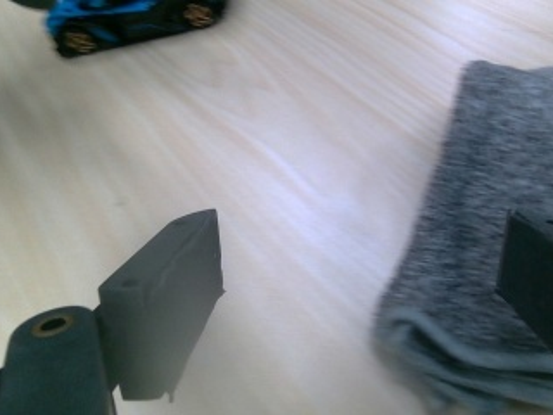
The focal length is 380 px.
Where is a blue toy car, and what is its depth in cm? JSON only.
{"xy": [125, 21], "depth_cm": 26.4}
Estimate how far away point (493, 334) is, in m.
0.13
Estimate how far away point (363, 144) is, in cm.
20.5
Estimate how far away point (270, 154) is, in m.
0.21
